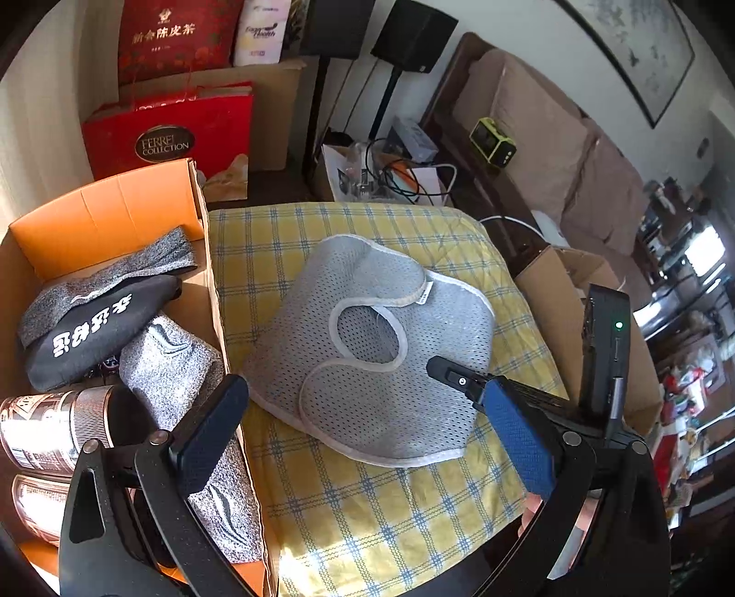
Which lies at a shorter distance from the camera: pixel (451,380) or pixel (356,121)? Pixel (451,380).
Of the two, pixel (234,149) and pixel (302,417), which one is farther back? Pixel (234,149).
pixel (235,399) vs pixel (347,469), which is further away Pixel (347,469).
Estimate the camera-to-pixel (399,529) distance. 16.6 cm.
